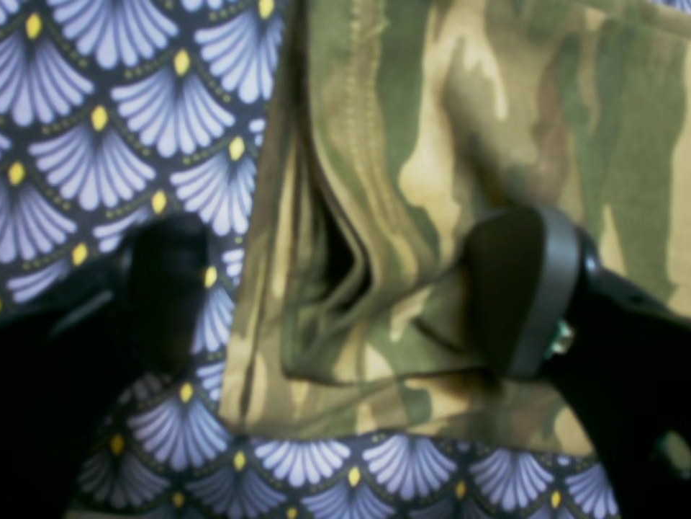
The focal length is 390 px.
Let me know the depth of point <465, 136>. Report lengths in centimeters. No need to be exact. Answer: approx. 12 cm
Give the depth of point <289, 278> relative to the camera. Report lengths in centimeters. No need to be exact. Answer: approx. 12 cm
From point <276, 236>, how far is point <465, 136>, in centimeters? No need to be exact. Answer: approx. 7 cm
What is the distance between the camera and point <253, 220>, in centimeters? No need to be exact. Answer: approx. 12 cm
